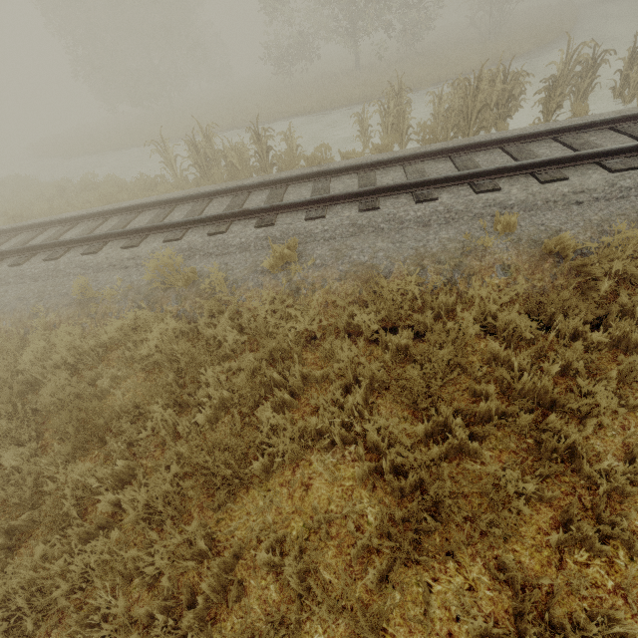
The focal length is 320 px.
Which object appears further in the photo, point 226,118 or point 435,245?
point 226,118

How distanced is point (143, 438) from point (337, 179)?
624cm

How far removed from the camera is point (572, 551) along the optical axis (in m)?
2.33

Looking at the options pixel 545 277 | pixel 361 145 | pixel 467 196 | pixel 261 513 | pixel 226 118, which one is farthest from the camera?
pixel 226 118

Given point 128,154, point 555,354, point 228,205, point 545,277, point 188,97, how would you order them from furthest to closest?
1. point 188,97
2. point 128,154
3. point 228,205
4. point 545,277
5. point 555,354

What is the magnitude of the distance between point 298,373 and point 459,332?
193 cm

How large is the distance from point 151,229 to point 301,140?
10.2m

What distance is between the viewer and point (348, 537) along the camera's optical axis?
275 centimetres

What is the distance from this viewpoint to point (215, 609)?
2.51m

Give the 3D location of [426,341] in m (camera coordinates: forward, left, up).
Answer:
(4.14, -1.39, -0.29)

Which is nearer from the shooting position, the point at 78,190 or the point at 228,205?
the point at 228,205

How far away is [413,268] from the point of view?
4.64 m

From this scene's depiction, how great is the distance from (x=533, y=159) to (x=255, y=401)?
594 cm

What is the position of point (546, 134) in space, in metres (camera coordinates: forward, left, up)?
(6.42, -4.59, 3.72)

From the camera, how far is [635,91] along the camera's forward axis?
8555 mm

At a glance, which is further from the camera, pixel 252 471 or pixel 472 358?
pixel 472 358

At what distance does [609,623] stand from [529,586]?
1.65ft

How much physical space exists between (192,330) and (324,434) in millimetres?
2880

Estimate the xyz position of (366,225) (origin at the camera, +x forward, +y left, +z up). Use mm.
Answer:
(5492, -815, 1605)

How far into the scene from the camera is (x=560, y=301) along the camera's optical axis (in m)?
3.73

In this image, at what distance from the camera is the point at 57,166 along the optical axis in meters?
22.3

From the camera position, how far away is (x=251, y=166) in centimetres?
982
